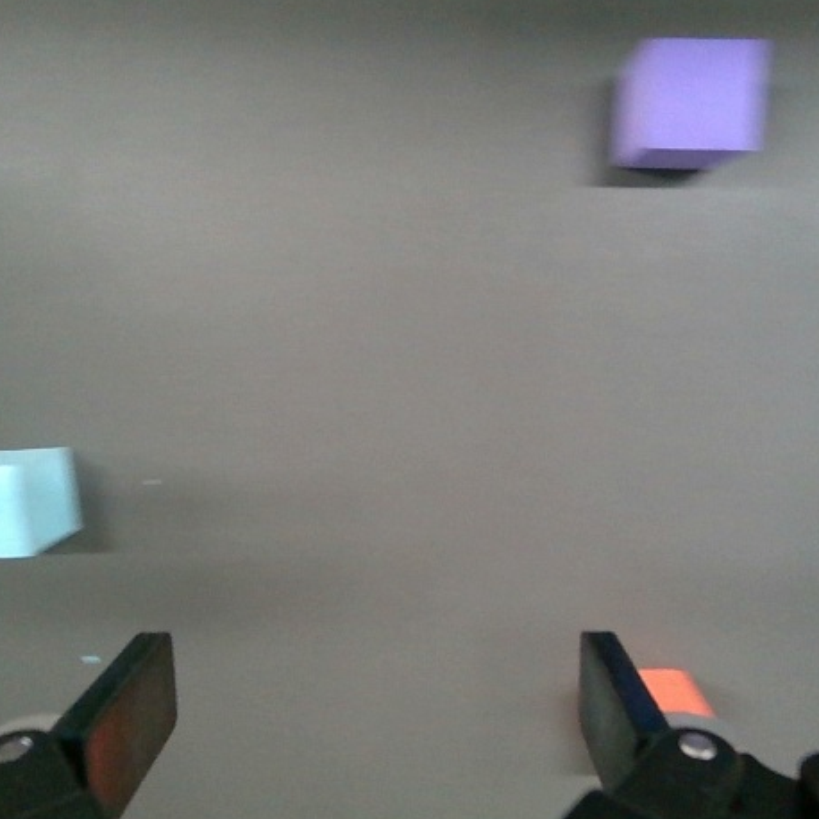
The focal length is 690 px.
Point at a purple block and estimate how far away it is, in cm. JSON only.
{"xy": [692, 95], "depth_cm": 39.1}
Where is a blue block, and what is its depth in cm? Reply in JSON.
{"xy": [0, 503], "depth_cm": 44.7}
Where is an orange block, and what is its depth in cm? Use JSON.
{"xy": [676, 694], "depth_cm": 47.6}
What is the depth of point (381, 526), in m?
0.50
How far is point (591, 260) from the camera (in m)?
0.46
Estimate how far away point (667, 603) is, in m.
0.50
